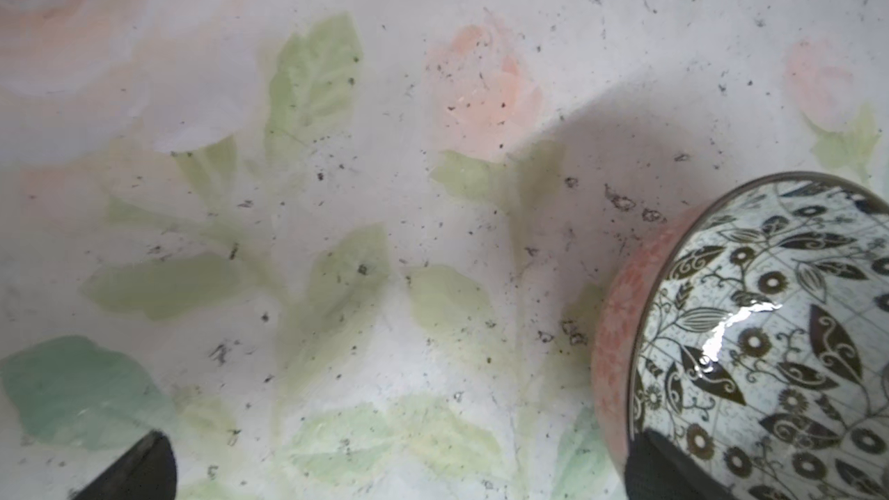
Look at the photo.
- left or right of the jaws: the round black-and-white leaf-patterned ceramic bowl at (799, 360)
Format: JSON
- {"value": "right"}
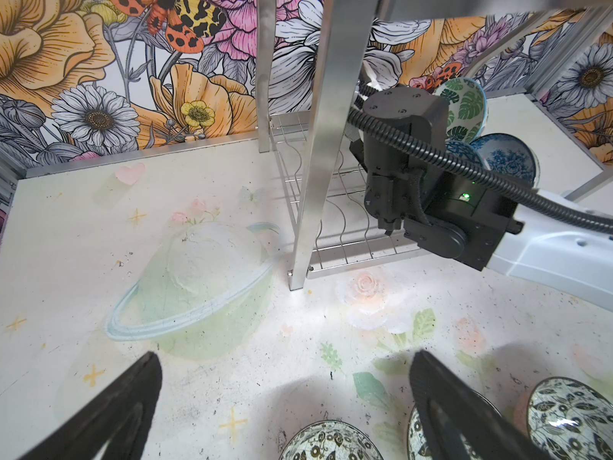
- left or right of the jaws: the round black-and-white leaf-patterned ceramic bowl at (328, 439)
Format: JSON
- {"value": "right"}
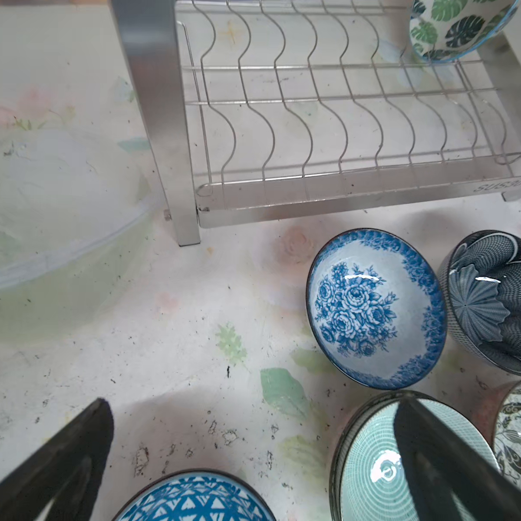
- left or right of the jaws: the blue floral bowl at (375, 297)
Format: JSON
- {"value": "right"}
